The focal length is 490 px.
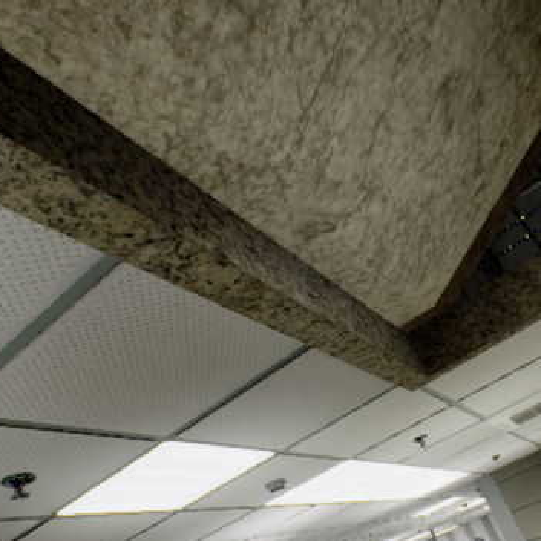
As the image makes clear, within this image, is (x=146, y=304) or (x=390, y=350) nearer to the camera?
(x=146, y=304)

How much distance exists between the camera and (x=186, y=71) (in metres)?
1.33

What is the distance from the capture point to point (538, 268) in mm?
2524

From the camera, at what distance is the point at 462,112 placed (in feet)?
7.09

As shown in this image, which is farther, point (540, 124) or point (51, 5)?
point (540, 124)

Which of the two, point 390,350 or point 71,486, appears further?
point 71,486

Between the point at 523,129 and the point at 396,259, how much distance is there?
105 cm

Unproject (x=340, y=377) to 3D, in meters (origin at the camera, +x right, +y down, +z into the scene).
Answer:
(0.38, 0.58, 2.51)

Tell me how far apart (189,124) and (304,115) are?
1.23 ft

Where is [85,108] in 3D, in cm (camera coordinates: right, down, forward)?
(-44, -37, 132)

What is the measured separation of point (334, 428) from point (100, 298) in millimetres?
2094

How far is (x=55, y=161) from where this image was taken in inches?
42.4

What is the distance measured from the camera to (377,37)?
1.70 m

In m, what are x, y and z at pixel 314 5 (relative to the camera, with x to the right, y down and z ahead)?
(0.14, -0.71, 1.51)

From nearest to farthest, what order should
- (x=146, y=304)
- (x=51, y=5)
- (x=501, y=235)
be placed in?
(x=51, y=5) → (x=146, y=304) → (x=501, y=235)

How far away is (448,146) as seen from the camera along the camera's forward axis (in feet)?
7.17

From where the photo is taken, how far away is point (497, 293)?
2.60 meters

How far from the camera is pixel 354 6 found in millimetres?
1598

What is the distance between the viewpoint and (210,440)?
2632 millimetres

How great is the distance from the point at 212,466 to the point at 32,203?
2307mm

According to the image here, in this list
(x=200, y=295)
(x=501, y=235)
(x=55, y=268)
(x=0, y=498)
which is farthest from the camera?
(x=501, y=235)

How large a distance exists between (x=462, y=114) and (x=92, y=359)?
5.85ft

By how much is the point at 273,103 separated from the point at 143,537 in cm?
361
